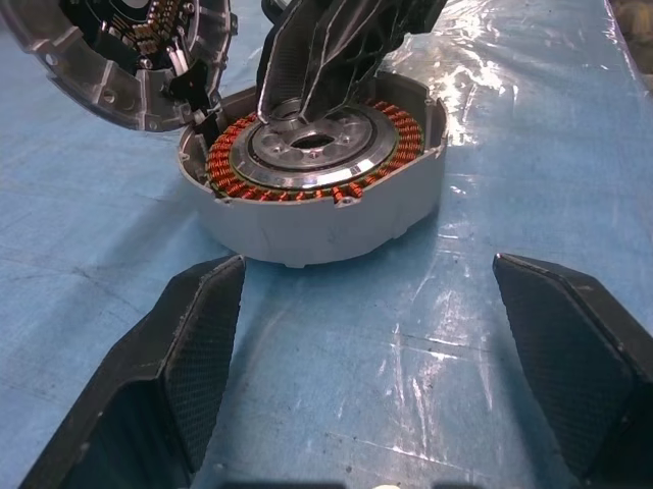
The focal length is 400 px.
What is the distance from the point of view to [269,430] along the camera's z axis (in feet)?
0.33

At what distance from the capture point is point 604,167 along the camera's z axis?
0.16 m

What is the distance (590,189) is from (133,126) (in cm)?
16.7

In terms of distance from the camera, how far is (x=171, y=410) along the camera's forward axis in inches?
2.44

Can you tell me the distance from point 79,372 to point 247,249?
0.199 feet

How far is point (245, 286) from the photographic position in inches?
5.27

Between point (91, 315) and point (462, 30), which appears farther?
point (462, 30)

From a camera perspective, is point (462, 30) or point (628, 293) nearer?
point (628, 293)

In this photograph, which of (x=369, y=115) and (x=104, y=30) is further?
(x=369, y=115)

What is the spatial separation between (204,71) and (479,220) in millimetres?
117

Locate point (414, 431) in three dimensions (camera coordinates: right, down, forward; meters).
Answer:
(0.021, 0.045, 0.097)

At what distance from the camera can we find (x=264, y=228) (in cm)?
11.6

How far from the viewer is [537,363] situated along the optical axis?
0.09 meters

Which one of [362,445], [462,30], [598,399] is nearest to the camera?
[598,399]

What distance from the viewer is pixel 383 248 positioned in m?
0.14

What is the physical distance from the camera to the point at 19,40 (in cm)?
9.8

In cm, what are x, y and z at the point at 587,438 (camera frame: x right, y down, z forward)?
(4.4, 3.3, 6.8)

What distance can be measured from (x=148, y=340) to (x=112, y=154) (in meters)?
0.17

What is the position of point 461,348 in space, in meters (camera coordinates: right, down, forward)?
(0.037, 0.029, 0.111)

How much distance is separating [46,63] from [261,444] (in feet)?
0.37

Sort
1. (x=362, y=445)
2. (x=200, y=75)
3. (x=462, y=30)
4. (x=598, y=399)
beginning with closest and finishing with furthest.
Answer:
(x=598, y=399) < (x=362, y=445) < (x=200, y=75) < (x=462, y=30)

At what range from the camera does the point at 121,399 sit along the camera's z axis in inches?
2.27

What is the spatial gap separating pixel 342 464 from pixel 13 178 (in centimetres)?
21.2
